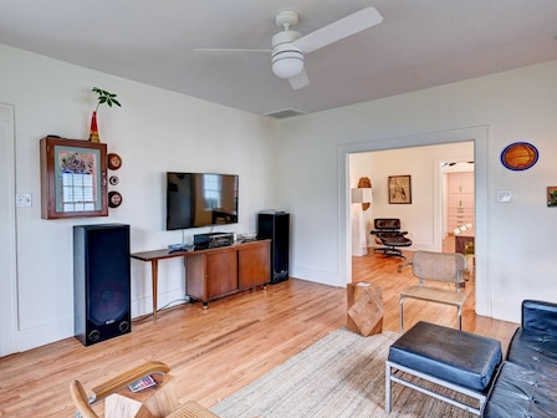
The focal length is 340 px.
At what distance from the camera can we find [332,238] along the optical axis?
516 cm

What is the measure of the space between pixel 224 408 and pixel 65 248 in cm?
209

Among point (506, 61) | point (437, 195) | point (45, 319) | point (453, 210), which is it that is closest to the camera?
point (45, 319)

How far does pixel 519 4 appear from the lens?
2.48 meters

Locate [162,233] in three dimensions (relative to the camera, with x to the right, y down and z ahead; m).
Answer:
(-1.40, 0.29, 3.95)

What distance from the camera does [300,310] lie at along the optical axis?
4.03 meters

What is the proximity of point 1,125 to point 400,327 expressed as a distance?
4.10m

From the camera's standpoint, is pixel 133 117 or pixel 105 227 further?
pixel 133 117

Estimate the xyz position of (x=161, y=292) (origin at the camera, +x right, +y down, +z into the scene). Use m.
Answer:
(-1.40, 0.99, 3.94)

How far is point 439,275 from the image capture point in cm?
364

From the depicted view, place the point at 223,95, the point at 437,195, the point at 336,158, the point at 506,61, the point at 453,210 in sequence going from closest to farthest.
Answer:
the point at 506,61, the point at 223,95, the point at 336,158, the point at 437,195, the point at 453,210

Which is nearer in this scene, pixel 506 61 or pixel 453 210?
pixel 506 61

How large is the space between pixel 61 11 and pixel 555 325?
12.9ft

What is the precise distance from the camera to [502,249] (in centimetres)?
395

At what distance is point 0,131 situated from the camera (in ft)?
8.62

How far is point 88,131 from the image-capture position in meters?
3.20

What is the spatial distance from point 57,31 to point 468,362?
3.56 m

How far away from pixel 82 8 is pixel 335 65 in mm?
2211

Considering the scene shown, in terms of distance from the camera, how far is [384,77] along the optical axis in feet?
12.4

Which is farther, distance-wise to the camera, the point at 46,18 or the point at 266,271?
the point at 266,271

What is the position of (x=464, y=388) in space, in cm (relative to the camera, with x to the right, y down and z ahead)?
(99, 98, 203)

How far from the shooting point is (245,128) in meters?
5.06

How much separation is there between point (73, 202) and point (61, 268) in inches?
25.2
